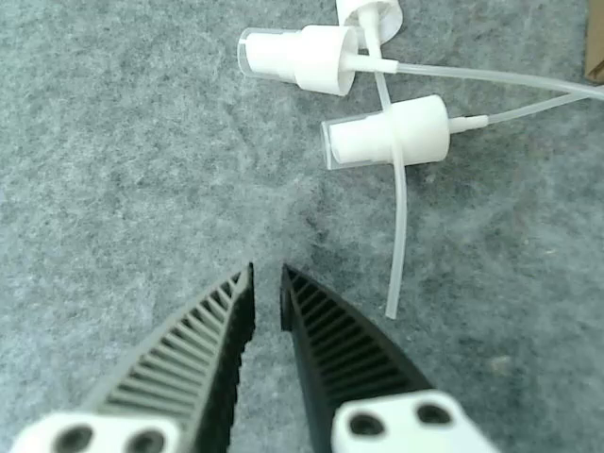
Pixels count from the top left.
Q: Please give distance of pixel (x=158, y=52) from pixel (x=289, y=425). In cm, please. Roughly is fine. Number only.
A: 16
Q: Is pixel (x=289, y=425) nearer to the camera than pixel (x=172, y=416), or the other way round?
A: pixel (x=172, y=416)
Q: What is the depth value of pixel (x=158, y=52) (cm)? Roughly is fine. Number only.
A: 18
